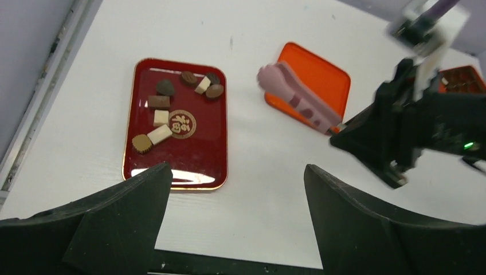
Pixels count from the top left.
1. Someone directly behind the camera, looking where it looks, wants to face the orange lid. Should they turn left or right?
right
2. If the photo were rotated a quarter turn clockwise, would the orange lid end up nearer the top or bottom?
bottom
